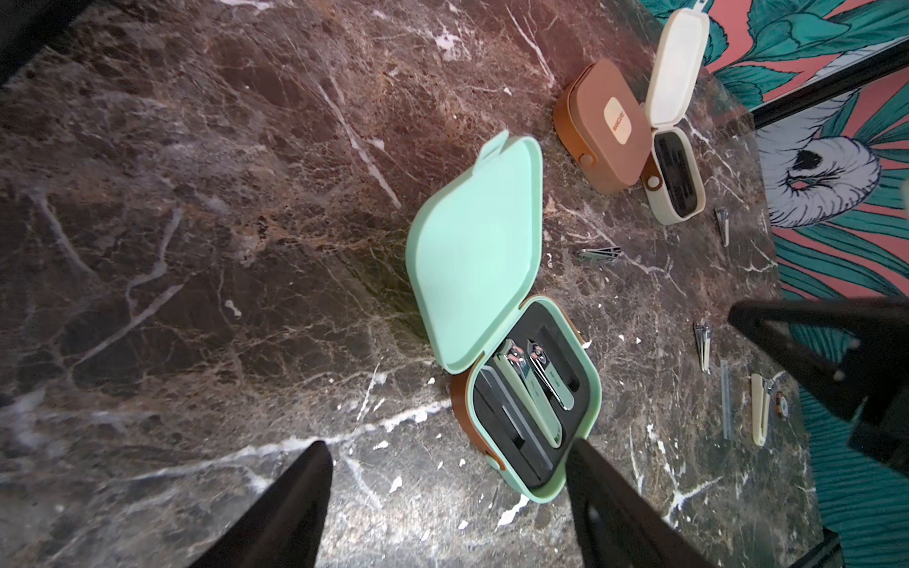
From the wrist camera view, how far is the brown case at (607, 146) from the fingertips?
Looks like 30.7 cm.
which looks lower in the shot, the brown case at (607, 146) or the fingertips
In the shot, the fingertips appear lower than the brown case at (607, 146).
